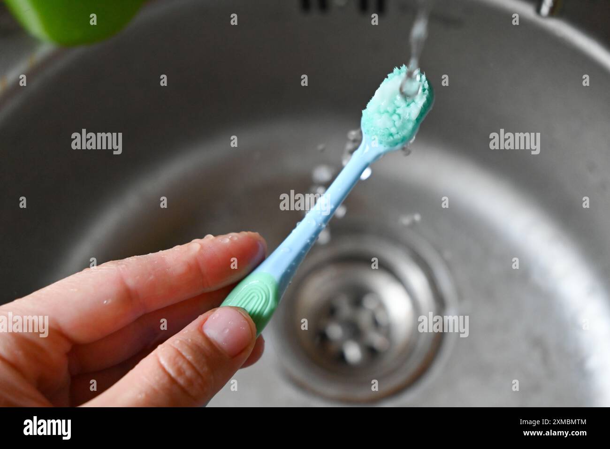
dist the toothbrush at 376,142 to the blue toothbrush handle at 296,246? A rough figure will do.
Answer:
4 cm or so.
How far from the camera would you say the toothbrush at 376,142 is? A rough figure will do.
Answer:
Approximately 26 cm.
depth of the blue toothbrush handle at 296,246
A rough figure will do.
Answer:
The camera is 26 cm from the blue toothbrush handle at 296,246.
